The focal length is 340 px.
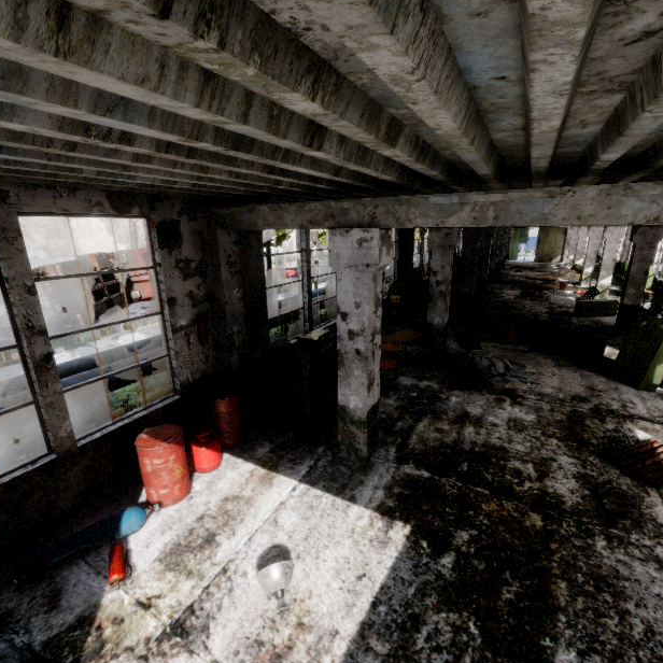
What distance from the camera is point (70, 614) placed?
3.74m

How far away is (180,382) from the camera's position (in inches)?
249

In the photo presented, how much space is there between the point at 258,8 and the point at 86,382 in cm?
542

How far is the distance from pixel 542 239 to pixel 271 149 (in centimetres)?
4486

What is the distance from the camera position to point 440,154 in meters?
3.56

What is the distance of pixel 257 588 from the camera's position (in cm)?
396

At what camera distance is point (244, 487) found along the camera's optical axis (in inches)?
218

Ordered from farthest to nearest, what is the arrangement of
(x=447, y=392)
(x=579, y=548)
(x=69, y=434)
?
(x=447, y=392)
(x=69, y=434)
(x=579, y=548)

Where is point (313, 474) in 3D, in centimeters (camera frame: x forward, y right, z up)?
(578, -29, -240)

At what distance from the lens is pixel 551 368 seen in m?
9.87

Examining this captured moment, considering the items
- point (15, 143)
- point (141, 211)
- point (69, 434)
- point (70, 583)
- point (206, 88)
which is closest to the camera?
point (206, 88)

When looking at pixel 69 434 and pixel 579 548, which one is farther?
pixel 69 434

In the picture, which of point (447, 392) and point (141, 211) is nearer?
point (141, 211)

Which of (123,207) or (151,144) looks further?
(123,207)

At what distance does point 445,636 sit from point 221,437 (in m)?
4.55

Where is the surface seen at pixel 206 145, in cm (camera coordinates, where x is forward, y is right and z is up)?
(243, -88, 130)

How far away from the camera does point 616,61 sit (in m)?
1.61

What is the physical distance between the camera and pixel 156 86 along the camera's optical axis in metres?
1.49

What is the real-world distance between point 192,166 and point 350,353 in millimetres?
3367

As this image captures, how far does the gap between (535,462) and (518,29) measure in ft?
21.1

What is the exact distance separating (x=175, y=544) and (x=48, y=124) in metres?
4.74

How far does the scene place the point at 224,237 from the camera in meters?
6.50

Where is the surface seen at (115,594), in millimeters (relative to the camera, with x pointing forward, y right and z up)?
(3928, -2439, -2979)
